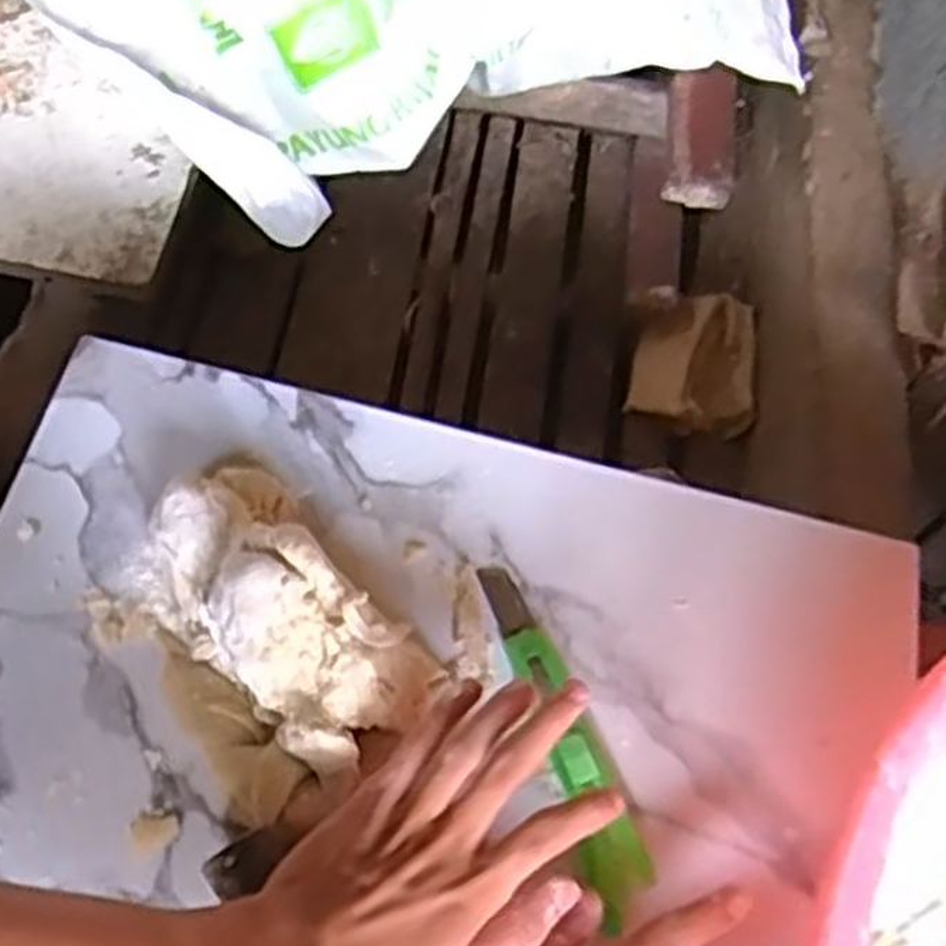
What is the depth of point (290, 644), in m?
0.525
